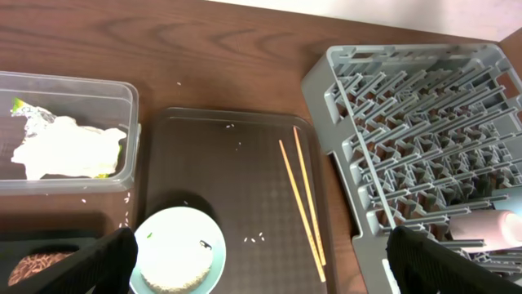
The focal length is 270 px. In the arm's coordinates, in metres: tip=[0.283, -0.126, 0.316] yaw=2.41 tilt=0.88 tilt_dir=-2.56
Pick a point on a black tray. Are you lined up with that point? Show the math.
Black tray: pixel (16, 246)
Going straight down, the gripper lands at: (196, 251)
Error right in the picture ≈ -0.214 m
Error up in the picture ≈ 0.002 m
Picture right, in the arm's axes = (cos(yaw), sin(yaw)) = (cos(2.41), sin(2.41)) = (-0.744, 0.668)
Picture up, in the arm's axes = (-sin(yaw), cos(yaw)) = (-0.668, -0.744)
Move = error right × picture right + error up × picture up = -0.214 × (-0.744, 0.668) + 0.002 × (-0.668, -0.744) = (0.158, -0.144) m
New position = tip + move = (0.283, -0.126) + (0.158, -0.144) = (0.441, -0.270) m
Length of the move = √(0.158² + (-0.144)²) = 0.214 m
Lined up (within 0.02 m)? 0.214 ≥ 0.02, so no
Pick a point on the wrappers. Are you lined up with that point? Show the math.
Wrappers: pixel (66, 147)
Going straight down, the gripper lands at: (196, 251)
Error right in the picture ≈ -0.180 m
Error up in the picture ≈ 0.123 m
Picture right, in the arm's axes = (cos(yaw), sin(yaw)) = (cos(2.41), sin(2.41)) = (-0.744, 0.668)
Picture up, in the arm's axes = (-sin(yaw), cos(yaw)) = (-0.668, -0.744)
Move = error right × picture right + error up × picture up = -0.180 × (-0.744, 0.668) + 0.123 × (-0.668, -0.744) = (0.052, -0.212) m
New position = tip + move = (0.283, -0.126) + (0.052, -0.212) = (0.335, -0.338) m
Length of the move = √(0.052² + (-0.212)²) = 0.218 m
Lined up (within 0.02 m)? 0.218 ≥ 0.02, so no
